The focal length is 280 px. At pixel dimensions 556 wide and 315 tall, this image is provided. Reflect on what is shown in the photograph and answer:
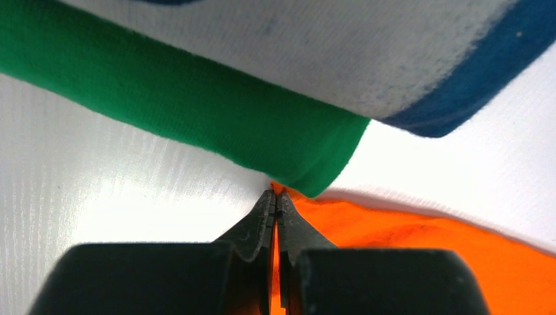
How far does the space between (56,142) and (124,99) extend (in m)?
0.09

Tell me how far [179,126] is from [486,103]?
0.229 feet

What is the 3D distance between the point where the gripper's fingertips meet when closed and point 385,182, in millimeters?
62

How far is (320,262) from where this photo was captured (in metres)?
0.03

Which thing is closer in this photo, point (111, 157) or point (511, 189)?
point (111, 157)

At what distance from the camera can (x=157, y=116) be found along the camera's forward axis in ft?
0.21

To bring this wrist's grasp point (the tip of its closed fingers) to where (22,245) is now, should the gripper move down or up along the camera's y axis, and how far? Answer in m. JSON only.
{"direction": "down", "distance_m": 0.031}

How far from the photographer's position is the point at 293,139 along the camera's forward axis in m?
0.08

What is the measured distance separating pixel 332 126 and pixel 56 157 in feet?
0.42

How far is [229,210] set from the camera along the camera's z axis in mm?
156

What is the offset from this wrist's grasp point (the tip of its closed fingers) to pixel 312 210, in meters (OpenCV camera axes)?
(0.021, 0.011, 0.010)

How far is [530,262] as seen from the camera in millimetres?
205

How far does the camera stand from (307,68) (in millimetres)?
47

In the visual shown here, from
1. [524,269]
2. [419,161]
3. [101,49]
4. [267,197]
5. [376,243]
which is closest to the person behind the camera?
[101,49]

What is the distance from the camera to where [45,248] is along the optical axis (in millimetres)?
159

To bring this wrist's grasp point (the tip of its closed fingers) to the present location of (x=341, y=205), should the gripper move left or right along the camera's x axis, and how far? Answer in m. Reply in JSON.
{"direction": "right", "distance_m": 0.038}

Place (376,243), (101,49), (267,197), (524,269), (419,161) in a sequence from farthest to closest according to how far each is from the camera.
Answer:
(524,269) > (376,243) > (419,161) > (267,197) > (101,49)

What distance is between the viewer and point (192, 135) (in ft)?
0.23

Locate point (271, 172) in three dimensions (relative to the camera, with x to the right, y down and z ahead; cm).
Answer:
(-0.2, 0.4, 8.2)

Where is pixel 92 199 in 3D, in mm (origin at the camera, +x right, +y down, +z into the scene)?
(-96, 22, 144)

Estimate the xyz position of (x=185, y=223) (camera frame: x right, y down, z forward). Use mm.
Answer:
(-52, 37, 158)

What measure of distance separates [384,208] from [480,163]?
0.189ft

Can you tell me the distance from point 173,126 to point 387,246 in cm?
16.5

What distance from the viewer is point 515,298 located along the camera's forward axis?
0.719 feet

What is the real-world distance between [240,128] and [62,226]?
0.467ft

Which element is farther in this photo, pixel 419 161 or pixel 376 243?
pixel 376 243

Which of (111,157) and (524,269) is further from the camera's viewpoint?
(524,269)
